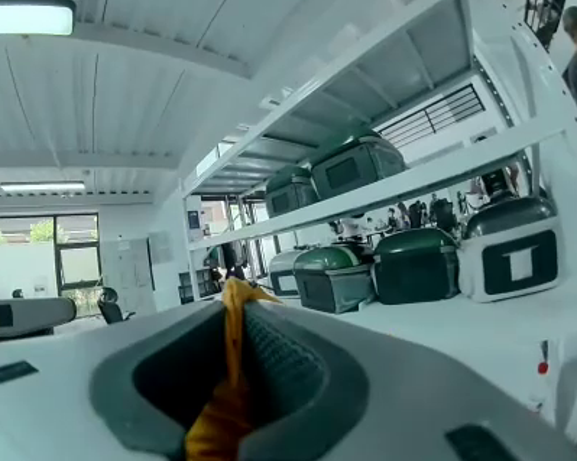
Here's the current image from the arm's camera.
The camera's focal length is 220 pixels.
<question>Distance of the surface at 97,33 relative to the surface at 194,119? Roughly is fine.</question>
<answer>145 cm</answer>
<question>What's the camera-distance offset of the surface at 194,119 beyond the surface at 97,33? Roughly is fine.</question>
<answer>145 cm</answer>
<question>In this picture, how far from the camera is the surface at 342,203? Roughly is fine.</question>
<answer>67 cm</answer>
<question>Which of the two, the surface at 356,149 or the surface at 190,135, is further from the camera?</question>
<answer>the surface at 190,135</answer>
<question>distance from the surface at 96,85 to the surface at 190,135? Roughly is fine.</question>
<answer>134 cm</answer>
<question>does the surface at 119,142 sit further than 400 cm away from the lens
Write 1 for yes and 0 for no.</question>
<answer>0</answer>
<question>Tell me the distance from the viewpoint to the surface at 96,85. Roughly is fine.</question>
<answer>111 cm</answer>
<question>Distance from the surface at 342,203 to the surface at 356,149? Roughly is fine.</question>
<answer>21 cm</answer>
